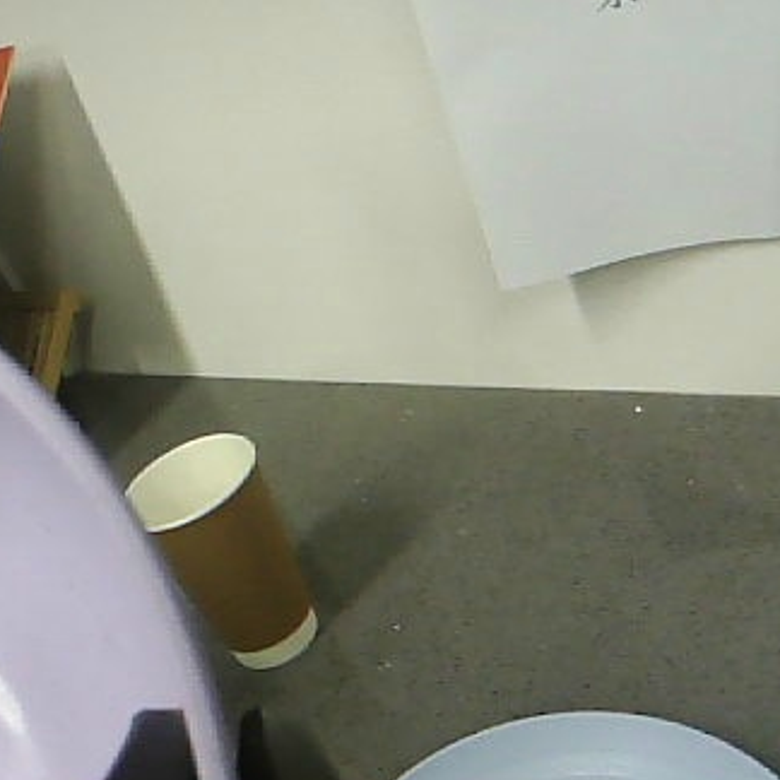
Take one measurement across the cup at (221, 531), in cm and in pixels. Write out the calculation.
Real size ≈ 14.7 cm
Opposite edges: (178, 446), (285, 659)
Size in the image = sqrt((285 - 178)^2 + (659 - 446)^2) = 238 px
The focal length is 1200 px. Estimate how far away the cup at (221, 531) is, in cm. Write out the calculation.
Depth = focal length * real size / size in the image = 1200 * 14.7 / 238 = 74.1 cm
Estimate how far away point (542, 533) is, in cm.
72.7
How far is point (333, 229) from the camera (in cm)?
89.3
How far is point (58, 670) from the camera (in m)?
0.15
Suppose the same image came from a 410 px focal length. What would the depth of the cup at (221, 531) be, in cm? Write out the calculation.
Depth = focal length * real size / size in the image = 410 * 14.7 / 238 = 25.3 cm
